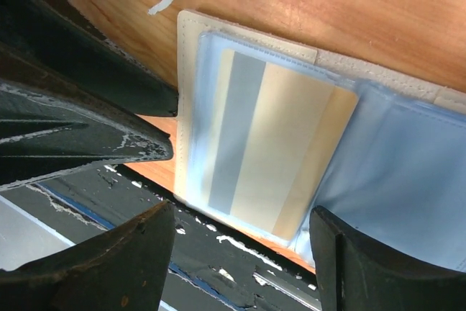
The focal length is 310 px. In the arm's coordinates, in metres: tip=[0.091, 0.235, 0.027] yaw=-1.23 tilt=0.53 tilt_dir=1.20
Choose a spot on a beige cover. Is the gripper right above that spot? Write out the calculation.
Beige cover: at (196, 23)
Where the gripper would land: (253, 192)
Error right in the image: about -0.025 m
Error up in the image: about 0.080 m
Image right, in the arm's axes = (cos(yaw), sin(yaw)) = (cos(-1.23), sin(-1.23)) = (0.334, -0.942)
Image up, in the arm's axes = (-sin(yaw), cos(yaw)) = (0.942, 0.334)
Move = error right * image right + error up * image up = -0.025 * (0.334, -0.942) + 0.080 * (0.942, 0.334) = (0.067, 0.050) m
New position = tip + move = (0.091, 0.235) + (0.067, 0.050) = (0.158, 0.285) m
Distance to move = sqrt(0.067^2 + 0.050^2) = 0.084 m
Lined up (within 0.02 m)? 0.084 >= 0.02, so no
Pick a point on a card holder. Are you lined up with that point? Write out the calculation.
Card holder: at (437, 180)
Where the gripper would land: (253, 192)
Error right in the image: about 0.078 m
Error up in the image: about 0.026 m
Image right, in the arm's axes = (cos(yaw), sin(yaw)) = (cos(-1.23), sin(-1.23)) = (0.334, -0.942)
Image up, in the arm's axes = (-sin(yaw), cos(yaw)) = (0.942, 0.334)
Move = error right * image right + error up * image up = 0.078 * (0.334, -0.942) + 0.026 * (0.942, 0.334) = (0.051, -0.065) m
New position = tip + move = (0.091, 0.235) + (0.051, -0.065) = (0.142, 0.170) m
Distance to move = sqrt(0.051^2 + (-0.065)^2) = 0.083 m
Lined up (within 0.02 m)? 0.083 >= 0.02, so no
